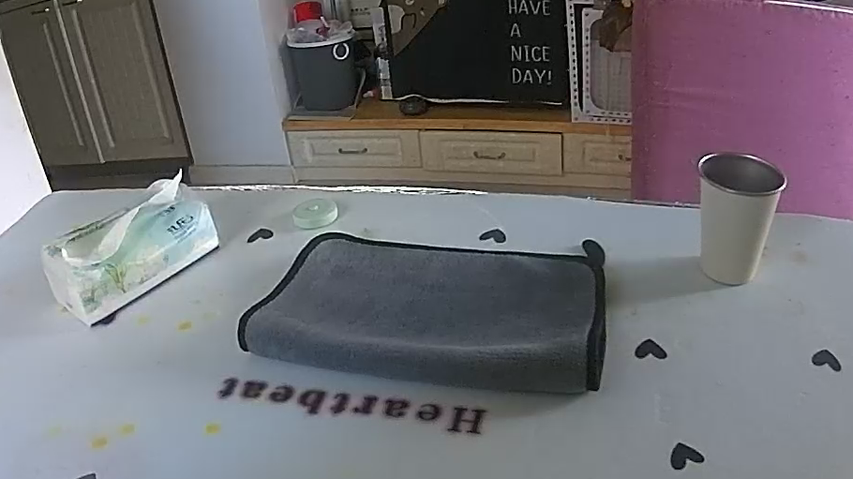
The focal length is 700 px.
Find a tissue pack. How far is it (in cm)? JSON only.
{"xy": [98, 266], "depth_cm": 66.2}
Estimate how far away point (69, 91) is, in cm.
267.7
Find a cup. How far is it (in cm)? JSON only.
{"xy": [724, 249], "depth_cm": 56.7}
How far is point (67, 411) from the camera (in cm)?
57.8
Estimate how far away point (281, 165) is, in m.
2.575
